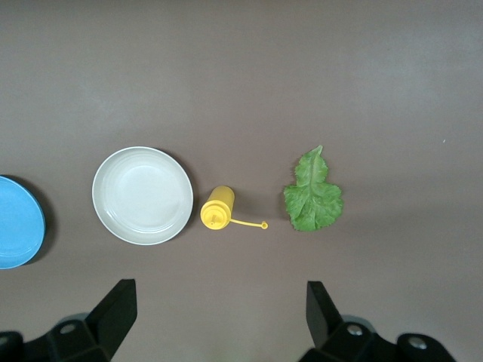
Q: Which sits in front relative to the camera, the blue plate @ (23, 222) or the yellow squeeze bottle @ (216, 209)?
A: the yellow squeeze bottle
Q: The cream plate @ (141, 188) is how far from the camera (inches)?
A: roughly 23.1 in
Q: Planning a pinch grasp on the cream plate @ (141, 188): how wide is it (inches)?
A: roughly 7.8 in
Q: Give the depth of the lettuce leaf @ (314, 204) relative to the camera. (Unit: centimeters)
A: roughly 57.7 cm
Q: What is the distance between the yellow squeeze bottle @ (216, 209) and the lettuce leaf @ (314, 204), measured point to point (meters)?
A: roughly 0.226 m
